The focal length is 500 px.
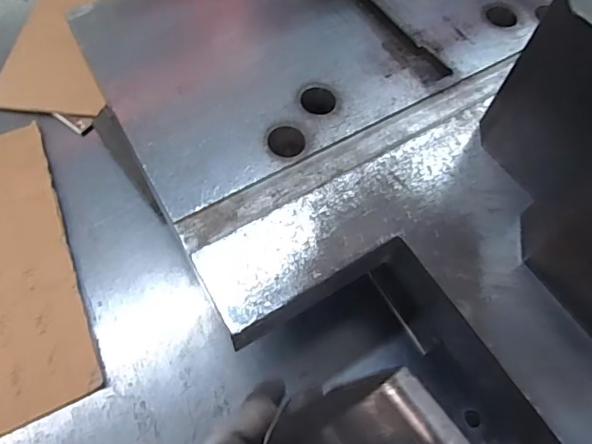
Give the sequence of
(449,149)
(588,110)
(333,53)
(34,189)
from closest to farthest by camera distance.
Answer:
(588,110)
(449,149)
(333,53)
(34,189)

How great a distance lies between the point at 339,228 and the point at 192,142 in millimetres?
148

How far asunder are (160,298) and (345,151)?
0.799 feet

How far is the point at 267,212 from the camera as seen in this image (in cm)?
40.6

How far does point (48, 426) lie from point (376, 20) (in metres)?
0.50

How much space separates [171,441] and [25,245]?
0.25 meters

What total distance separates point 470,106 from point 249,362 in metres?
0.32

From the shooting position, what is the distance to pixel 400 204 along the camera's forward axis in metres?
0.41

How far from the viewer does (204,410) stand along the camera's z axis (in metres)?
0.48

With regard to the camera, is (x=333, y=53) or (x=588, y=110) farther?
(x=333, y=53)

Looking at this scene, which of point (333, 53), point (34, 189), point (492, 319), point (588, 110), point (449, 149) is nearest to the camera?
point (588, 110)

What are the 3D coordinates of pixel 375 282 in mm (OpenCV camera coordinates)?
(82, 59, 532)

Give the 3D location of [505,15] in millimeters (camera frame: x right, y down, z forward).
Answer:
(231, -230, 524)

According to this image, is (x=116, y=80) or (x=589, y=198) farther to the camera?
(x=116, y=80)

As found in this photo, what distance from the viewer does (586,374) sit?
0.37 m

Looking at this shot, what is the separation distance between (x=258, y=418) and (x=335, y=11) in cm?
40.5

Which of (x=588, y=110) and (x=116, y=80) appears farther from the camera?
(x=116, y=80)

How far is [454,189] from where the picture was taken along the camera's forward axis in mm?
422

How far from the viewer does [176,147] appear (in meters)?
0.42

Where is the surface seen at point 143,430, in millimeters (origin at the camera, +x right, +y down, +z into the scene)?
(-135, 180, 471)

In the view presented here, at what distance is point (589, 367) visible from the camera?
368 mm

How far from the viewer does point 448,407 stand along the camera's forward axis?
50.2 centimetres

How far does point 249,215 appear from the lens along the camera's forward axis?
0.41 m
